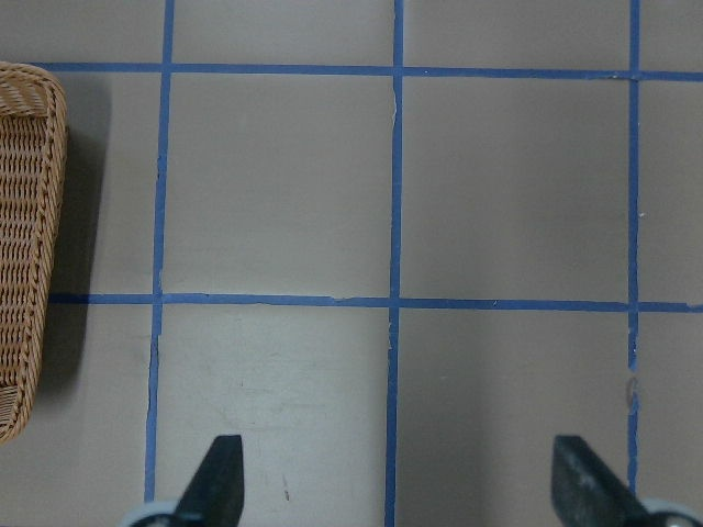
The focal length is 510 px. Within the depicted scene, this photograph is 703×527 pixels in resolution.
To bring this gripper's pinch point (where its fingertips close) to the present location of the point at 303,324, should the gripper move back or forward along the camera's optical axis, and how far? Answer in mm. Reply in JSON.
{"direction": "forward", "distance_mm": 354}

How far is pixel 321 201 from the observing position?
52.0 centimetres

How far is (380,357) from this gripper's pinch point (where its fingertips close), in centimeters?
35.4

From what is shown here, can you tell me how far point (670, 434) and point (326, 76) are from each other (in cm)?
50.1

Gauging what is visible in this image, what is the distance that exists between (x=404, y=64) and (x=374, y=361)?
307 millimetres

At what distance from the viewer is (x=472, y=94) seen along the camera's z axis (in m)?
0.52

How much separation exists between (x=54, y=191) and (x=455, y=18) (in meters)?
0.43

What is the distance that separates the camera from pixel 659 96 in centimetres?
52.2

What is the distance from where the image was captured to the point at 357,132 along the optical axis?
0.52 m

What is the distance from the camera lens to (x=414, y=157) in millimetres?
521

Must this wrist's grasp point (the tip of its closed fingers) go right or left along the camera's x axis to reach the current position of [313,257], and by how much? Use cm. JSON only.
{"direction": "left", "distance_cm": 5.4}

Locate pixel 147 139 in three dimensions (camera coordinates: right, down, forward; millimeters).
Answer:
(-212, -129, 523)

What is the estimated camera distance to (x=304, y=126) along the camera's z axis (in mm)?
523

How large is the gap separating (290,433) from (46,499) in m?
0.25

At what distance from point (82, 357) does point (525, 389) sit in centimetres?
44.6

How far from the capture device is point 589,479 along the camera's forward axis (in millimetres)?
123

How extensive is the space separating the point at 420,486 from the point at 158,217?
0.38 meters

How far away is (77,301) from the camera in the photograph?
51.6 centimetres

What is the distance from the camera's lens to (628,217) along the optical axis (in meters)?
0.52

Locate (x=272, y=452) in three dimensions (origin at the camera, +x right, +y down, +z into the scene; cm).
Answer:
(-8.1, 18.7, 50.9)

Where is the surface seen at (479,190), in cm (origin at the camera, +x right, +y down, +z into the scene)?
(12.7, -7.7, 51.9)

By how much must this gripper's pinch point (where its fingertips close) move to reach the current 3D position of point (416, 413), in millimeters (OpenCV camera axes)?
(50, 90, 349)
